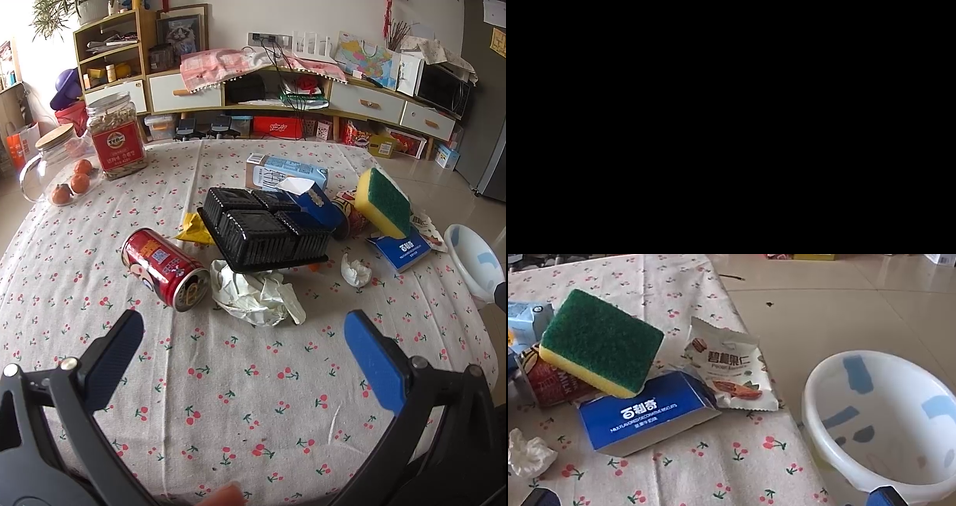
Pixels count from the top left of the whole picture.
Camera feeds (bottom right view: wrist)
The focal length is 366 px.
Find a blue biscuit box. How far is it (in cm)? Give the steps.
Location: (647, 417)
Opposite edges: (641, 392), (660, 441)
Apparent span = √((660 − 641)² + (441 − 392)²) = 53 px
Actual span ≈ 4.2 cm
Distance from the camera = focal length × actual span / apparent span = 366 × 4.2 / 53 = 29.0 cm
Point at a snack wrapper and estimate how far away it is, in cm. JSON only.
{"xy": [730, 367], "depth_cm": 34.2}
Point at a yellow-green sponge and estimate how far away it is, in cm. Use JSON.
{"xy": [601, 340], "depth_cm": 27.1}
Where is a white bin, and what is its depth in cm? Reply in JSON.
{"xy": [890, 426], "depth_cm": 42.6}
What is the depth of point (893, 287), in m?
1.170
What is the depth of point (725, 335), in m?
0.356
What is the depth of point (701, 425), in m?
0.291
